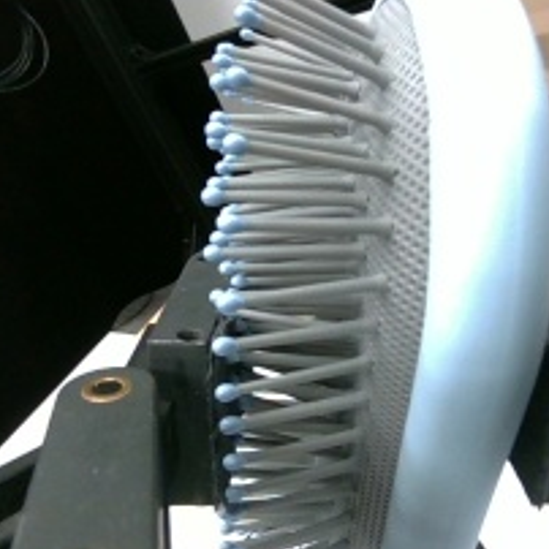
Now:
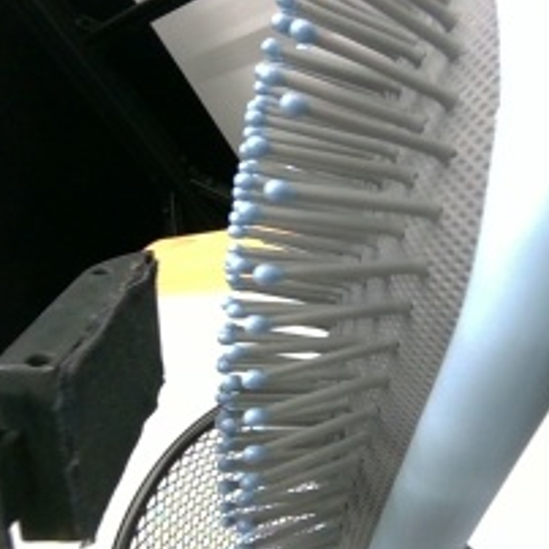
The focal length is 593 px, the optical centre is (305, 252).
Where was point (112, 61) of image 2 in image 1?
[159, 91]
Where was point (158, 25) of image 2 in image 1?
[206, 62]
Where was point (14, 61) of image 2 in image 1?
[65, 78]
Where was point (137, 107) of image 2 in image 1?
[175, 138]
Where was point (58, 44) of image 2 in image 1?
[110, 69]
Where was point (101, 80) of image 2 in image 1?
[146, 108]
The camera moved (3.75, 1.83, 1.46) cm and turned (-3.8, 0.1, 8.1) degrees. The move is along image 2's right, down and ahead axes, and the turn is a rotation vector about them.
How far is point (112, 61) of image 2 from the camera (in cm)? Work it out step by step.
Match in image 1: (159, 91)
Lens distortion: small
Without the rotation = (159, 91) rotated by (3.8, -0.1, -8.1) degrees = (131, 71)
Parallax in x = 131 - 112 = 19 px
Pixels from centre = 131 - 305 = -174 px
Depth = (focal length * move right - pixels from centre * move ahead) / parallax = (593 * 3.75 - (-174) * 1.46) / 19 = (2223.75 - (-254.04)) / 19 = 2477.79 / 19 = 130.4 cm
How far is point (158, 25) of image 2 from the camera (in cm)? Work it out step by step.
Match in image 1: (206, 62)
Lens distortion: small
Without the rotation = (206, 62) rotated by (3.8, -0.1, -8.1) degrees = (173, 34)
Parallax in x = 173 - 158 = 15 px
Pixels from centre = 173 - 305 = -132 px
Depth = (focal length * move right - pixels from centre * move ahead) / parallax = (593 * 3.75 - (-132) * 1.46) / 15 = (2223.75 - (-192.72)) / 15 = 2416.47 / 15 = 161.1 cm
